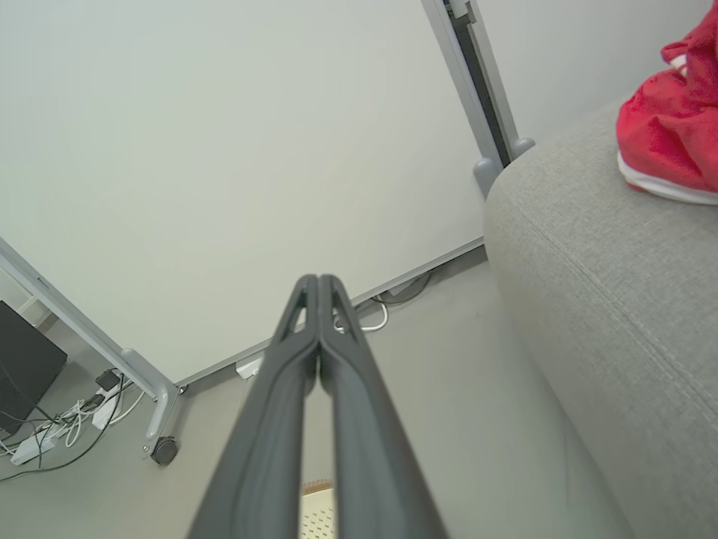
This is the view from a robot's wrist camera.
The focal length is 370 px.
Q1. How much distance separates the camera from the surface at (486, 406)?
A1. Approx. 62.1 cm.

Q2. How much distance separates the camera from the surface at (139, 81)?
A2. Approx. 59.9 cm.

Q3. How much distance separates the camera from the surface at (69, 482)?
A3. Approx. 100.2 cm.

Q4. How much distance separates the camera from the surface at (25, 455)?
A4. Approx. 120.3 cm.

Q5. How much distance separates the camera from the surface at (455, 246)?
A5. Approx. 84.1 cm.

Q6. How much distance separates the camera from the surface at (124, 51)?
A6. Approx. 57.2 cm.

